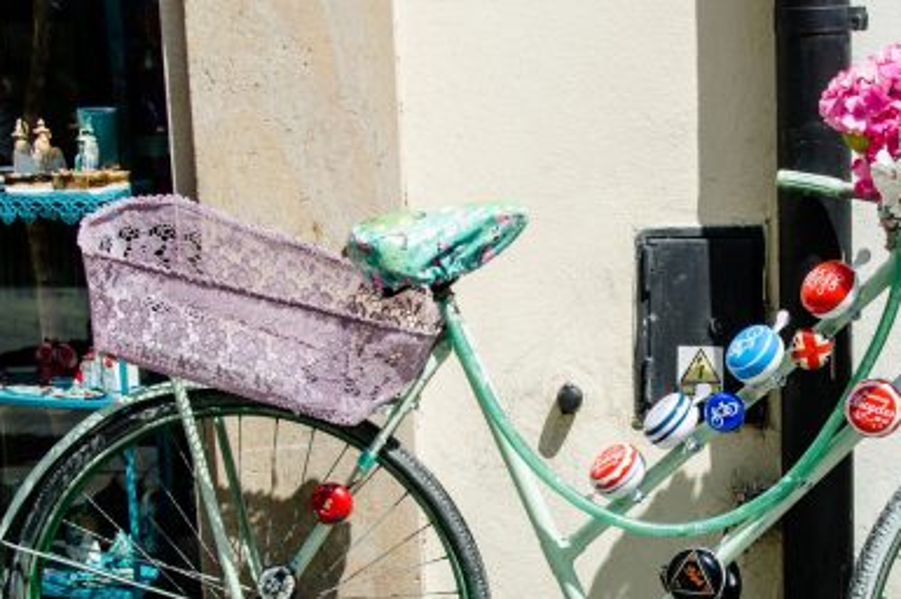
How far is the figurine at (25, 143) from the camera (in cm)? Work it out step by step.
Edges: (21, 118), (21, 175)
Physical span ≈ 12.9 cm
Span in the image = 175 - 118 = 57 px
Focal length ≈ 2070 px
Depth = focal length * physical span / span in the image = 2070 * 12.9 / 57 = 468.5 cm
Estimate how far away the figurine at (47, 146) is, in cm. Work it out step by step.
Edges: (37, 119), (57, 173)
Physical span ≈ 13.3 cm
Span in the image = sqrt((57 - 37)^2 + (173 - 119)^2) = 58 px
Depth = focal length * physical span / span in the image = 2070 * 13.3 / 58 = 474.7 cm
